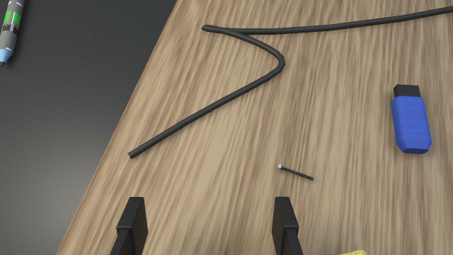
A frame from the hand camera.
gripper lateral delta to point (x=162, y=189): Left 3.7 cm
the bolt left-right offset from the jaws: Right 5.9 cm
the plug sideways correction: Right 14.4 cm
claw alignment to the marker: Left 19.5 cm / up 8.3 cm
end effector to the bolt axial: 4.5 cm
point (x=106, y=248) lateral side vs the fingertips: Left
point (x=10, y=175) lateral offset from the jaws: Left 15.7 cm
